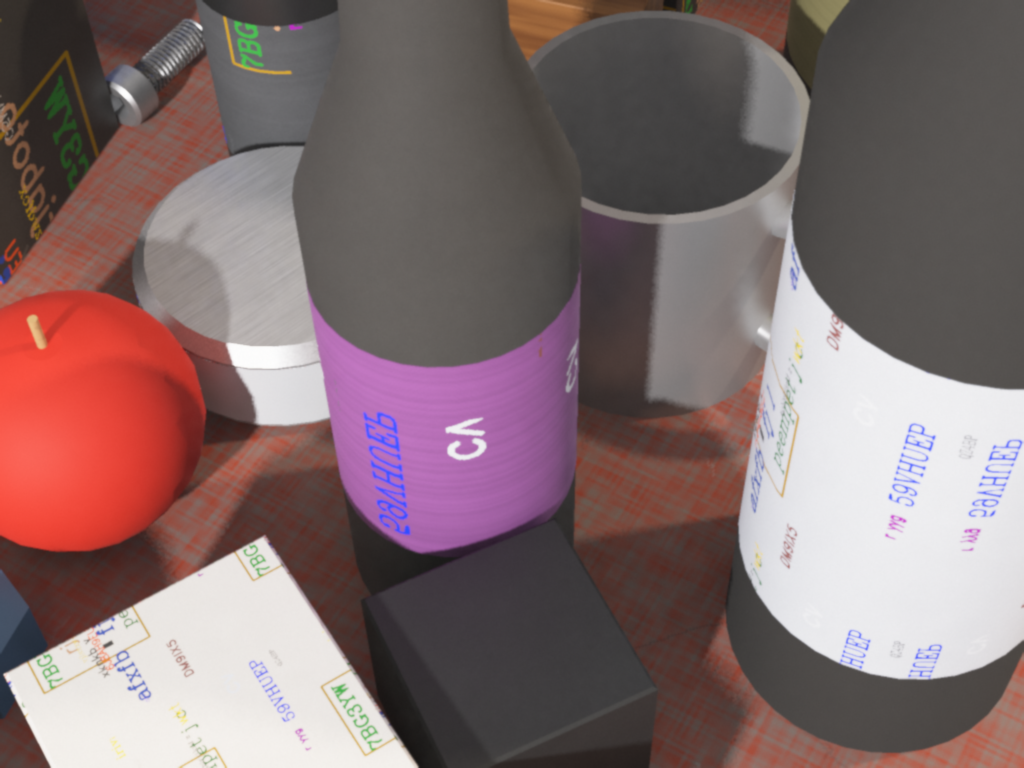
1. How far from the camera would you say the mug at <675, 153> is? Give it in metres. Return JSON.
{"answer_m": 0.499}
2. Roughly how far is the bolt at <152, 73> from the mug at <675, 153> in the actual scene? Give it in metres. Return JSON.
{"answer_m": 0.179}
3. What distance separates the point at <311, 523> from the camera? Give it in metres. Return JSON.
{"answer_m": 0.458}
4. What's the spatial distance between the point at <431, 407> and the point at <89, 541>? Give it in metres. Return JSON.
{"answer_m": 0.122}
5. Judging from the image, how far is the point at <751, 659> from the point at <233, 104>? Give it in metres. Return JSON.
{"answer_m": 0.225}
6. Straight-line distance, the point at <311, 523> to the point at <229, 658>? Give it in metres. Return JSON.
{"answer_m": 0.097}
